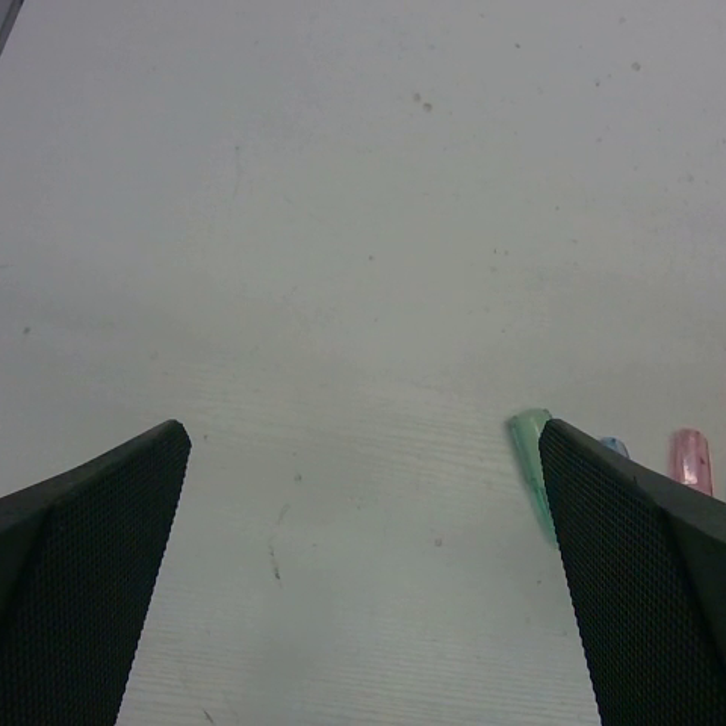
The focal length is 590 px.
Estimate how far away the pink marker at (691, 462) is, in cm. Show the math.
Real size: about 2.4 cm
Opposite edges: (672, 462), (710, 462)
Size in the image = 710 - 672 = 38 px
Distance from the camera = focal length * real size / size in the image = 590 * 2.4 / 38 = 37.3 cm
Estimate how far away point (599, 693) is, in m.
0.11
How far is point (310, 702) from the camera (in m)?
0.33
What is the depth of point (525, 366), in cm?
39.2
